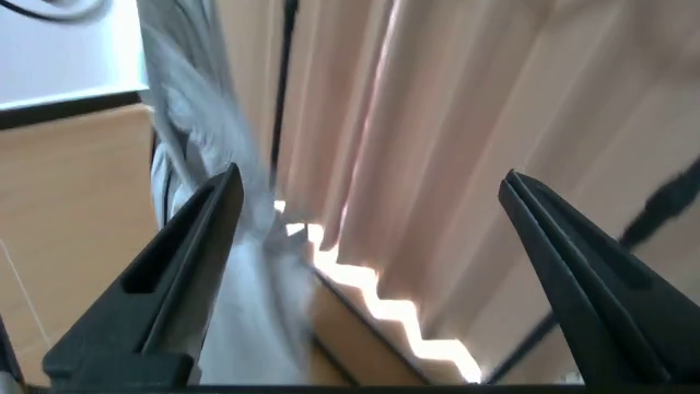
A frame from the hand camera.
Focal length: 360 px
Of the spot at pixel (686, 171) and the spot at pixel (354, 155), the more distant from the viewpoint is the spot at pixel (354, 155).
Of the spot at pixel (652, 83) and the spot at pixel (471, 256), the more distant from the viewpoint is the spot at pixel (471, 256).
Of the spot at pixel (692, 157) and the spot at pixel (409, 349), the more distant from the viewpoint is the spot at pixel (409, 349).
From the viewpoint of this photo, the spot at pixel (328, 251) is 1.238 m away.
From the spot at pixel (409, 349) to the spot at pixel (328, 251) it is 0.412 m.
